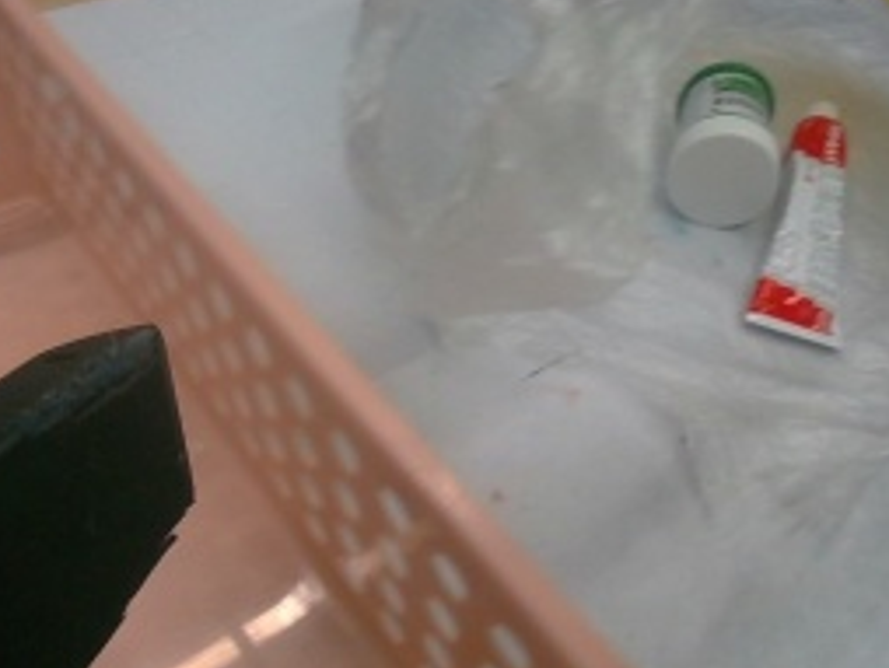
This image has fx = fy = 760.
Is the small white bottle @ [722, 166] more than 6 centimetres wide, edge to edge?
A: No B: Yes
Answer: A
